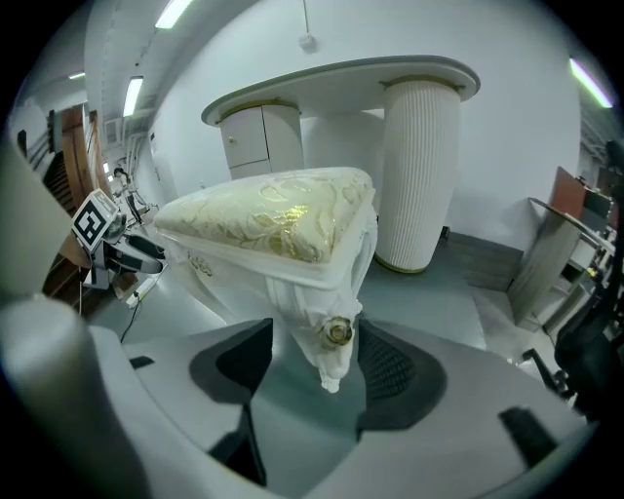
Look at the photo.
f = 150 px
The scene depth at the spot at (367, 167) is 32 in.
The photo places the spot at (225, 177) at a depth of 57 in.
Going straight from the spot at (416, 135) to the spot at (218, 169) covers 74 in.
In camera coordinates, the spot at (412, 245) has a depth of 20 in.
